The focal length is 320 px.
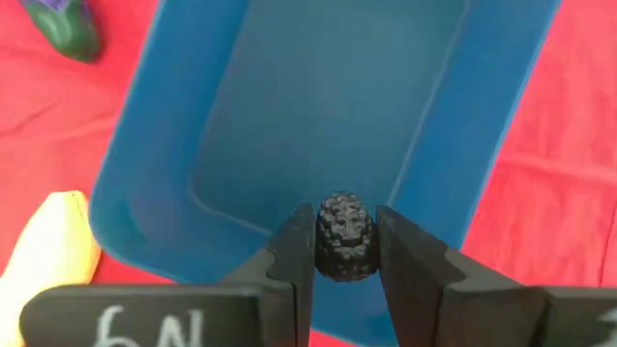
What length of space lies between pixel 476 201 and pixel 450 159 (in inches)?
1.37

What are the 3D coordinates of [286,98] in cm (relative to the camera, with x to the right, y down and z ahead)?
(-1.2, -4.1, 17.1)

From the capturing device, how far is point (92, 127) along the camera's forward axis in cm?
16.8

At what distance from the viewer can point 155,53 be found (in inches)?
4.22

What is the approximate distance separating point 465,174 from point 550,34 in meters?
0.12

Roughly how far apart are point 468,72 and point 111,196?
16.6 cm

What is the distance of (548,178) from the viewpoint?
0.18m

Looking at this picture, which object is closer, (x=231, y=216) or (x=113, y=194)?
(x=113, y=194)

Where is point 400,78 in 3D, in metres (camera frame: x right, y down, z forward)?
(0.050, -0.052, 0.171)

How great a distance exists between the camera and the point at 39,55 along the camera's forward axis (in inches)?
6.51

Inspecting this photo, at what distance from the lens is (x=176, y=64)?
0.12 meters

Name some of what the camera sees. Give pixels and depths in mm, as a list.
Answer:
- tupperware [319,107]: 172 mm
- small dark bumpy berry [345,239]: 93 mm

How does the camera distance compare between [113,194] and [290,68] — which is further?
[290,68]

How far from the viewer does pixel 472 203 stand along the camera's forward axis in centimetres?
11.3

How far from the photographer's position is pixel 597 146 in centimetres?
17.7

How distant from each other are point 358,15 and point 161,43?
106mm

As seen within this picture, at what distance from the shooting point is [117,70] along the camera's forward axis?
6.56 inches

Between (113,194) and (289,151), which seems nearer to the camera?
(113,194)
